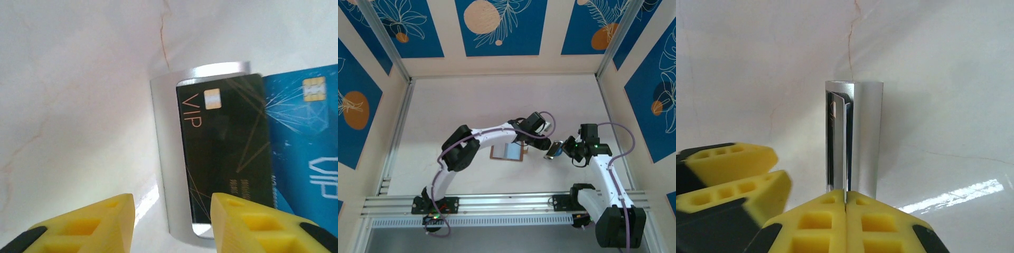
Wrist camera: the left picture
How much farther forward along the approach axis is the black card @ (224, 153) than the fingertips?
The black card @ (224, 153) is 0.030m ahead.
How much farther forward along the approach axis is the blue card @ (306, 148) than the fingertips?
The blue card @ (306, 148) is 0.020m ahead.
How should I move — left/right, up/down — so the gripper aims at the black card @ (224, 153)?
It needs 0.029m right and 0.008m up.
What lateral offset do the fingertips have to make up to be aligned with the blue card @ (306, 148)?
For the blue card @ (306, 148): 0.067m right.
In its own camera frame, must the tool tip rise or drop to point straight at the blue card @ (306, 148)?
Up, toward the blue card @ (306, 148).
